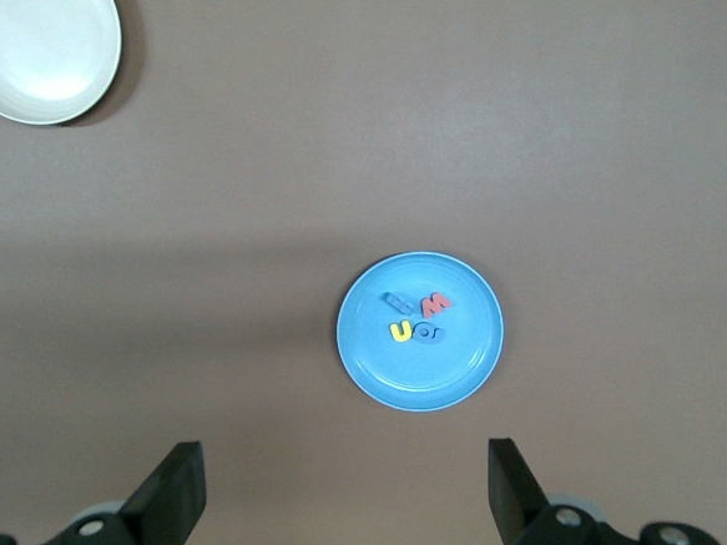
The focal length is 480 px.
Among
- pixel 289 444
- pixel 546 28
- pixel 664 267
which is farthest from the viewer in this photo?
pixel 289 444

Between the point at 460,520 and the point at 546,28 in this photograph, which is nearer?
the point at 546,28

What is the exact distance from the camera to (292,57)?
0.54 metres

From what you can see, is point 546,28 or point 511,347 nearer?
point 546,28

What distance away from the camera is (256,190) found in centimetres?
57.3

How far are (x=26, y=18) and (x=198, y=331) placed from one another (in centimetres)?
39.9

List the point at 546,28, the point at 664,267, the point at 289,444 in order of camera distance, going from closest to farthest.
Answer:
the point at 546,28
the point at 664,267
the point at 289,444

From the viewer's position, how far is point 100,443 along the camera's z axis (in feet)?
2.10

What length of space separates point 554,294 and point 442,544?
37.1 cm

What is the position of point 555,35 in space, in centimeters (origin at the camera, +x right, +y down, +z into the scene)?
(21.4, -26.5, 52.7)

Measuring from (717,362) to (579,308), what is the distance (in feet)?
0.63

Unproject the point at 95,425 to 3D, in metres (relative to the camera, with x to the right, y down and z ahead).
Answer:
(-0.350, 0.200, 0.637)

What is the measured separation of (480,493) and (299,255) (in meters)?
0.39

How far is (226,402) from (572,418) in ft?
1.46

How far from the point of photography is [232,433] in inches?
24.83

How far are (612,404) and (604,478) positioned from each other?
104mm

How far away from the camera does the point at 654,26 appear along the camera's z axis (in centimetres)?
52.1

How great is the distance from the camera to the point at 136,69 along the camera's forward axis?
0.55 m

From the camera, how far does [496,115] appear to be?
0.55 m

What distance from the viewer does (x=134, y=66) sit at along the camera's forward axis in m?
0.55

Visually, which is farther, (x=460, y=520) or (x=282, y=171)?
(x=460, y=520)

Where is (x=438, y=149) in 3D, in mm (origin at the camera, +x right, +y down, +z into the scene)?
(87, -143, 556)

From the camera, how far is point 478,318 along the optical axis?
0.58 metres
